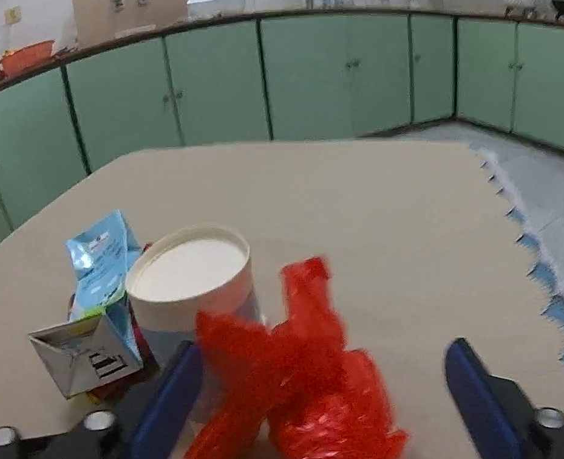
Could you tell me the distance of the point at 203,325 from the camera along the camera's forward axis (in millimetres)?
120

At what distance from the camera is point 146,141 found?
1.511 metres

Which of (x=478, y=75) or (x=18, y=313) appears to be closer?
(x=18, y=313)

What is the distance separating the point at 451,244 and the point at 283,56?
160.6 centimetres

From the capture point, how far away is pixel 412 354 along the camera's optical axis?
0.173 m

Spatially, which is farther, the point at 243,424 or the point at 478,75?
the point at 478,75

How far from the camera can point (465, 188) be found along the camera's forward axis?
1.033 feet

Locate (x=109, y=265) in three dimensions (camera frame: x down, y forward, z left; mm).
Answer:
(20, 202, 102)

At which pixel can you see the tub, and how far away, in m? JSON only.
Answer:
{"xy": [193, 284], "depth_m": 0.130}

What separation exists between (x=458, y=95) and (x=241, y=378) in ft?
8.435

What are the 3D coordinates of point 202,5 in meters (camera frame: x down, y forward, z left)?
(-1.221, 1.748, 0.466)

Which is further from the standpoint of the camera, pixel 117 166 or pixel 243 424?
pixel 117 166

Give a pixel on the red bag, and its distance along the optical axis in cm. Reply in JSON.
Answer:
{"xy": [317, 388], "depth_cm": 11.3}

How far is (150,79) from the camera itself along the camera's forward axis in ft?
4.620

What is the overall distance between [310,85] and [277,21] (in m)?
0.367

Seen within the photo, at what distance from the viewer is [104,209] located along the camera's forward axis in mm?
402

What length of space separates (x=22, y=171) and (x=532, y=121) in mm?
2608

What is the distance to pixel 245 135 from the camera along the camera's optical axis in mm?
1709

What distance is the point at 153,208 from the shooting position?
38.3cm
